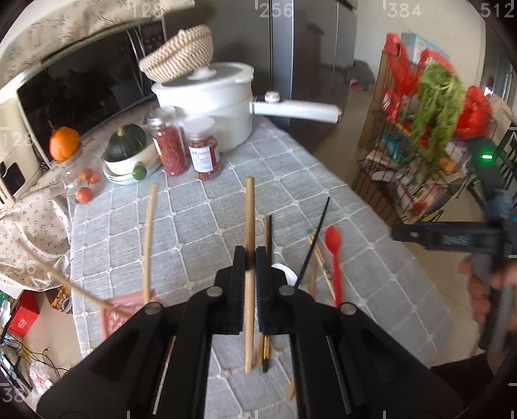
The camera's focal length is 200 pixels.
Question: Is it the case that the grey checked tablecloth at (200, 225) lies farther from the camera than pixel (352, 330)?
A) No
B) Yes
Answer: B)

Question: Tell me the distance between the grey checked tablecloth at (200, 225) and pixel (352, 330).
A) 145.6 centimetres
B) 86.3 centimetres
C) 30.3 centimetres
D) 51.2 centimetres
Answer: C)

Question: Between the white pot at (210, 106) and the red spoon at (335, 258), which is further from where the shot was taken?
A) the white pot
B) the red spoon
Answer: A)

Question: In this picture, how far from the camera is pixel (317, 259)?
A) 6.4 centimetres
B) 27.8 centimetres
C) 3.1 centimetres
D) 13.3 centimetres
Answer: B)

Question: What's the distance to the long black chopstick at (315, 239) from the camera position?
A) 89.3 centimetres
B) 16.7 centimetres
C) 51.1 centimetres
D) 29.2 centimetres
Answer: D)

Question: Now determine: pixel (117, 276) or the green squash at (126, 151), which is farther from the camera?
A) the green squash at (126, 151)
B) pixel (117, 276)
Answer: A)

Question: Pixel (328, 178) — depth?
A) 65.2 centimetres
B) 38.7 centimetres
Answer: B)

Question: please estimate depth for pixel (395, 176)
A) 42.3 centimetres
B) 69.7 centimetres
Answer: A)

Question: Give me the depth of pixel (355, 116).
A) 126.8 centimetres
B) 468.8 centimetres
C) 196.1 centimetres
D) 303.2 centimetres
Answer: A)

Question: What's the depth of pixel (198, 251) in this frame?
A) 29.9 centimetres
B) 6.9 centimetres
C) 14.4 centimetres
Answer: A)

